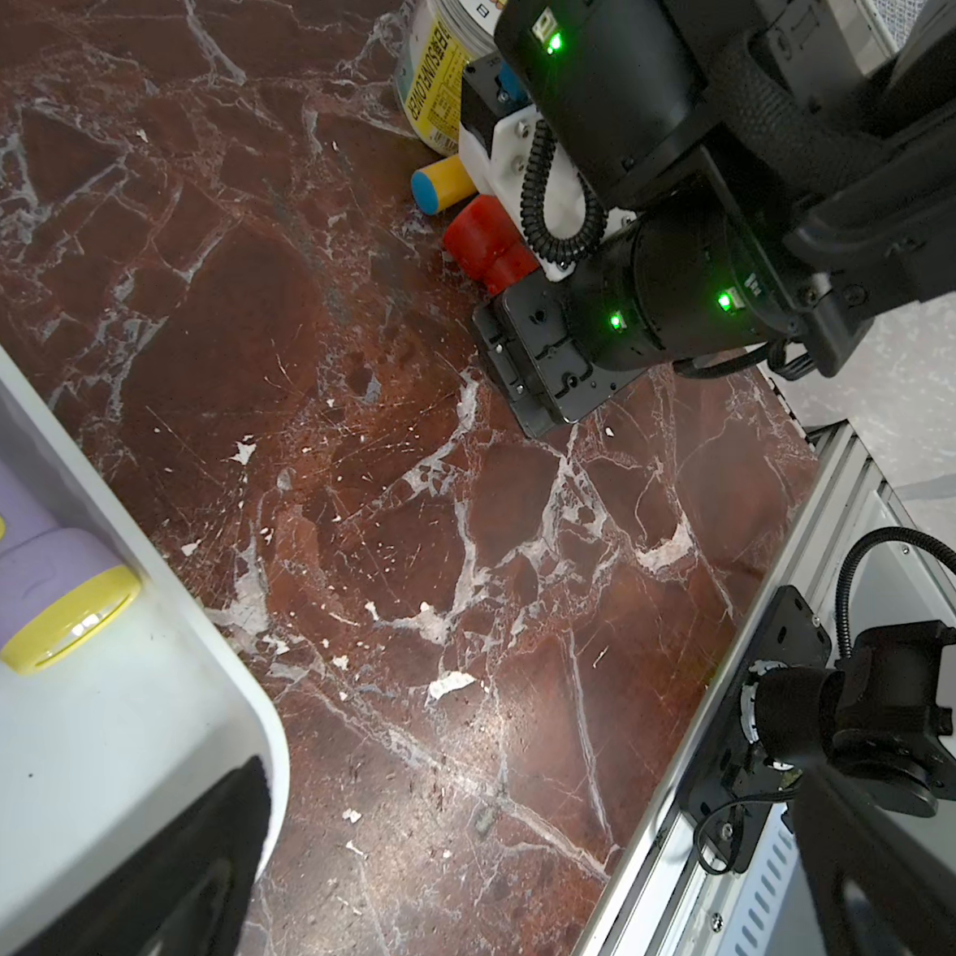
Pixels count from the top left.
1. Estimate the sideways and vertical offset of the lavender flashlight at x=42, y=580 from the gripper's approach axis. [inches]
6.8 in left, 1.1 in down
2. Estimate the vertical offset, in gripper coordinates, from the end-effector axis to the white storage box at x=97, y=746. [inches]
4.0 in down
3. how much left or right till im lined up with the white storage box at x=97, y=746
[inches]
6.9 in left
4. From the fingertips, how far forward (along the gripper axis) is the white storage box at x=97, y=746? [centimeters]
9.1 cm
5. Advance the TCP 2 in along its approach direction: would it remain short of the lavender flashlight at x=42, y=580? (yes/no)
Yes
